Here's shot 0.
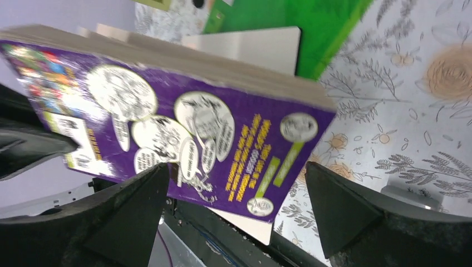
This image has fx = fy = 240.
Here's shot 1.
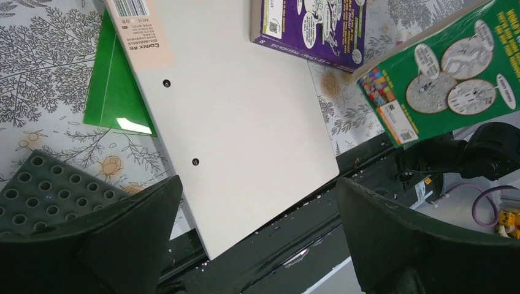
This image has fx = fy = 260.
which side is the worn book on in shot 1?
Right
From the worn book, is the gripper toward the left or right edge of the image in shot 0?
Right
